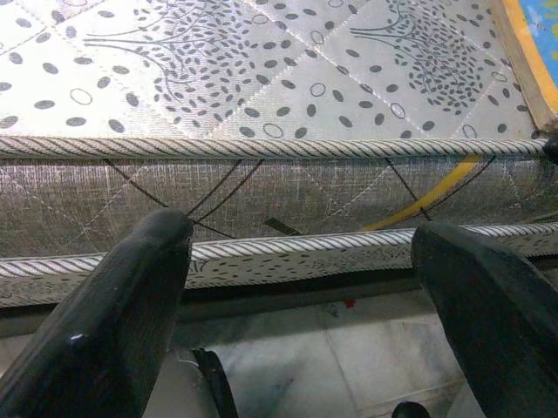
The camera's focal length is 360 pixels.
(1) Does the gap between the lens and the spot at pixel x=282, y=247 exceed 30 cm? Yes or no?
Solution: no
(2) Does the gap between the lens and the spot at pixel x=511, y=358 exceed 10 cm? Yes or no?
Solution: no
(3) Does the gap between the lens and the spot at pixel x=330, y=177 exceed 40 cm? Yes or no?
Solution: no
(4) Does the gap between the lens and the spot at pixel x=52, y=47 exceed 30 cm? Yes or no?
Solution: no
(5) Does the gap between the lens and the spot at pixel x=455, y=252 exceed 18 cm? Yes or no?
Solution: no
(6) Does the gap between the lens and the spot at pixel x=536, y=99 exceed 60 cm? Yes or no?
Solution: no
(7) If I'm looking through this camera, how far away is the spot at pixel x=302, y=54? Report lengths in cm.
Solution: roughly 21.1 cm
